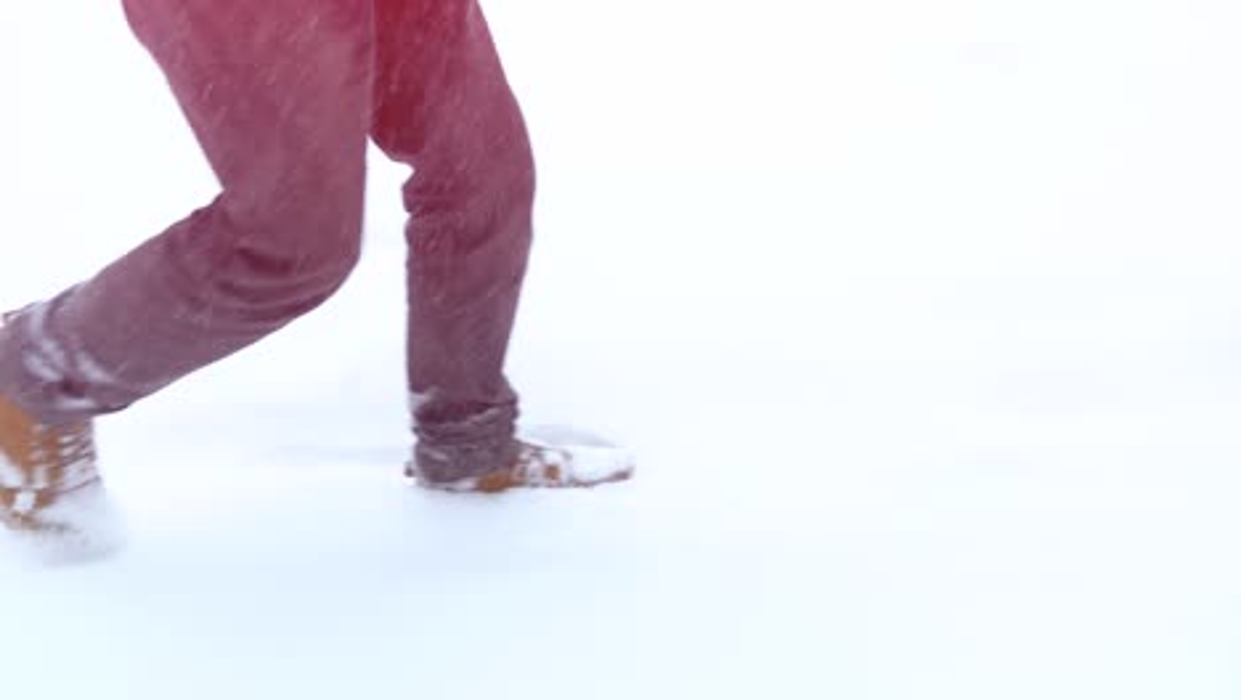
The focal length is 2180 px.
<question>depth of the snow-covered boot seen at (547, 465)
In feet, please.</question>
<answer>9.5</answer>
